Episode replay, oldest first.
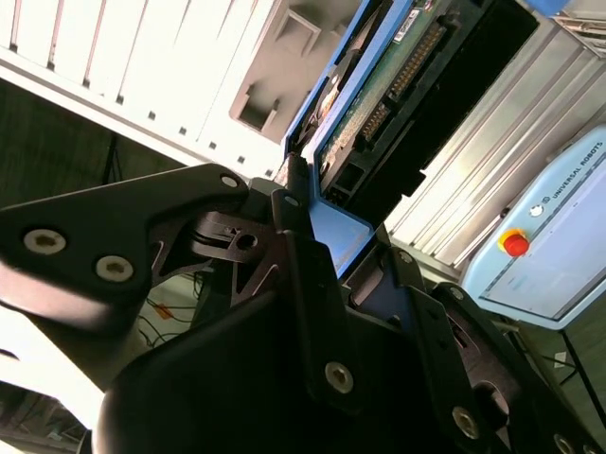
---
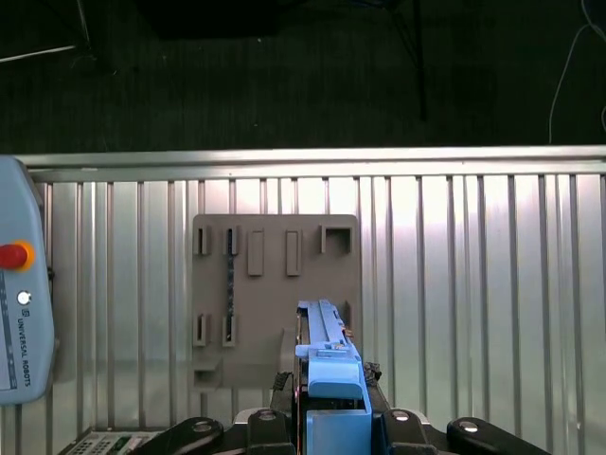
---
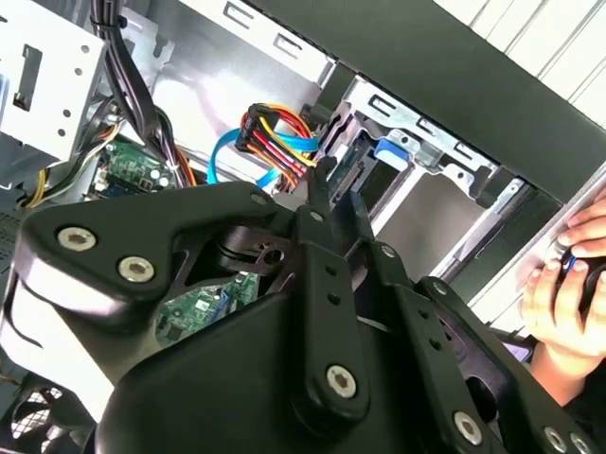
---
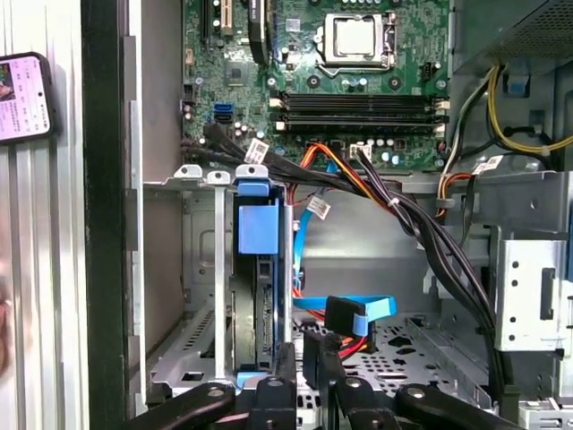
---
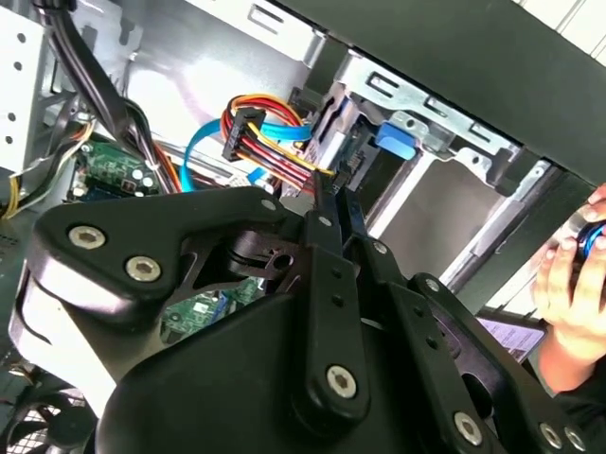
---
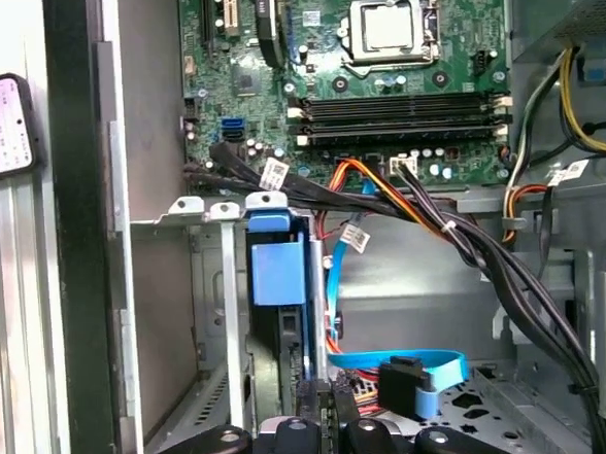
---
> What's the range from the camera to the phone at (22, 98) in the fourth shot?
~329 mm
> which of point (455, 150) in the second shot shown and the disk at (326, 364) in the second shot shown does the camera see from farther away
point (455, 150) in the second shot shown
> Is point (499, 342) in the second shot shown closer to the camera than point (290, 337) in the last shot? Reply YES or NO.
NO
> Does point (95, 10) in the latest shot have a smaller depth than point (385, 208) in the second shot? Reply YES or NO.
YES
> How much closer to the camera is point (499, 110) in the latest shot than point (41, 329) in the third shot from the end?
62 mm
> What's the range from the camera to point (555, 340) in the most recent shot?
~199 mm
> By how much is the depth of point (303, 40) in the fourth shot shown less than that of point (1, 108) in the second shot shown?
980 mm
